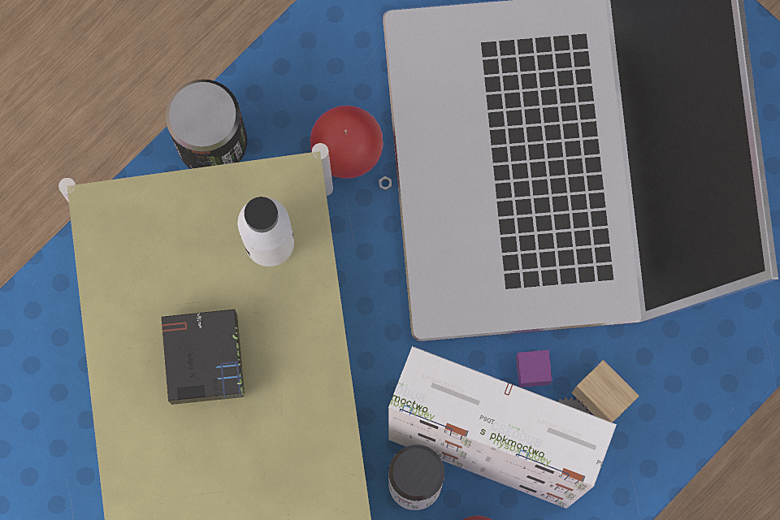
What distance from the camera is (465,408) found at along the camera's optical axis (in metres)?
1.755

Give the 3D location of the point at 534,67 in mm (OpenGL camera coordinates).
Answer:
(150, 200, -2091)

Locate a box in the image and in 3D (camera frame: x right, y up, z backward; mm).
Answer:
(202,357), at (-173, -90, -1856)

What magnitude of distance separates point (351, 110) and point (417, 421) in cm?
39.7

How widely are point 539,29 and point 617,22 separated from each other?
0.081 m

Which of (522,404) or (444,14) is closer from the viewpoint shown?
(522,404)

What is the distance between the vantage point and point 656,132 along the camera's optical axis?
2.020m

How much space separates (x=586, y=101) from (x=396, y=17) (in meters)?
0.218

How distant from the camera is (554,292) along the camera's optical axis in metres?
2.046

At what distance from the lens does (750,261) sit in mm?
1881

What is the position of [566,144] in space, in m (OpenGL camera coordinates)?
(0.183, 0.120, -2.075)

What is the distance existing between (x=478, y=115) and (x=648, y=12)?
0.204m

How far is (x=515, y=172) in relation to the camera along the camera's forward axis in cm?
207.0

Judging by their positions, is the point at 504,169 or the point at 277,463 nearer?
the point at 277,463

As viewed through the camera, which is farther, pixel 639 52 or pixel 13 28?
pixel 13 28

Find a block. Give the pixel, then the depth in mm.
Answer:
(604,392), 1982 mm

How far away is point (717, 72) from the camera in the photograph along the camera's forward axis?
1.930 meters

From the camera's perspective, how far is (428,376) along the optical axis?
1.761 m

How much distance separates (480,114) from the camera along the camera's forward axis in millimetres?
2082
